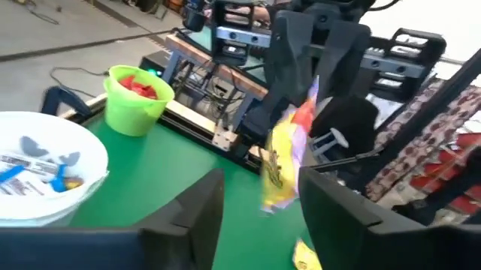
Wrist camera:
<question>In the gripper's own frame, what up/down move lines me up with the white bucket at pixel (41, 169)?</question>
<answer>10.1 centimeters down.</answer>
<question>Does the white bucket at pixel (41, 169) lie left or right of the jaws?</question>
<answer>Left.</answer>
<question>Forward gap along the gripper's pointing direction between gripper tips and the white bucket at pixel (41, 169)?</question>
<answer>20.1 centimeters.</answer>
